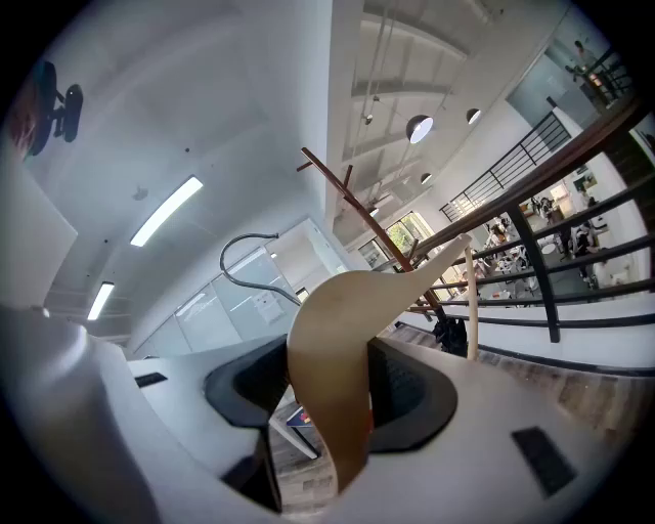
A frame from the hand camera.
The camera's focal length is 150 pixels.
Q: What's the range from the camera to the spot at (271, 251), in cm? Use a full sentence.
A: The z-distance from the camera to the spot at (271, 251) is 265cm.
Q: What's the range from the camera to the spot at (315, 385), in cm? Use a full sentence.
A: The z-distance from the camera to the spot at (315, 385) is 8cm.
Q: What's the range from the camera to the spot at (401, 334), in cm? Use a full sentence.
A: The z-distance from the camera to the spot at (401, 334) is 200cm.
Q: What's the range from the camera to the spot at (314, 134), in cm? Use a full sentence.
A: The z-distance from the camera to the spot at (314, 134) is 127cm.
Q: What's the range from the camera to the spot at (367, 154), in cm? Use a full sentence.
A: The z-distance from the camera to the spot at (367, 154) is 351cm.
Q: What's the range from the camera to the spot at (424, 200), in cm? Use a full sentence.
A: The z-distance from the camera to the spot at (424, 200) is 570cm.
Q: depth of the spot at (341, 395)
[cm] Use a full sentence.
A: Looking through the camera, the spot at (341, 395) is about 8cm away.
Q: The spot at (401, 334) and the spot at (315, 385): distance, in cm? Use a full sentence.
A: The direct distance between the spot at (401, 334) and the spot at (315, 385) works out to 241cm.
